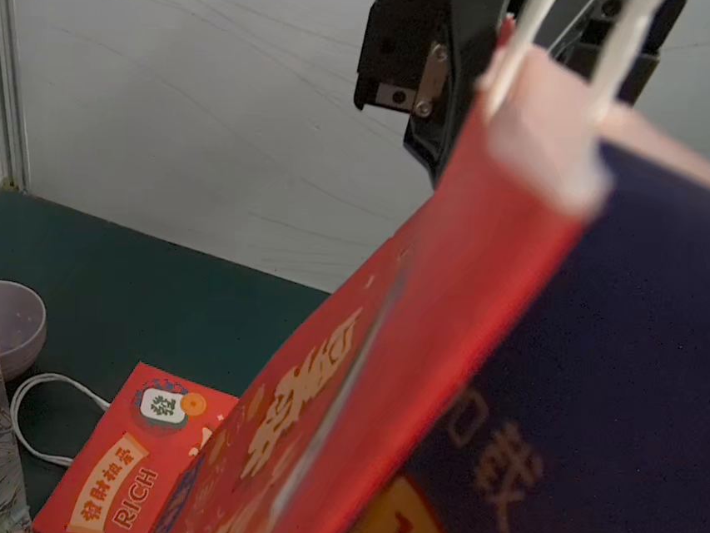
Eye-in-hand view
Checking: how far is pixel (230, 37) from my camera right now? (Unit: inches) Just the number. 27.1
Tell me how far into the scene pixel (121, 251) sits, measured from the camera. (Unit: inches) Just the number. 27.9
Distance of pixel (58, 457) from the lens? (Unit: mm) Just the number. 437
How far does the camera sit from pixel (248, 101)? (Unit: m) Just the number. 0.719
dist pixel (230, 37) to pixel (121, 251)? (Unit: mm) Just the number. 285
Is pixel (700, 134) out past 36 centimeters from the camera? yes
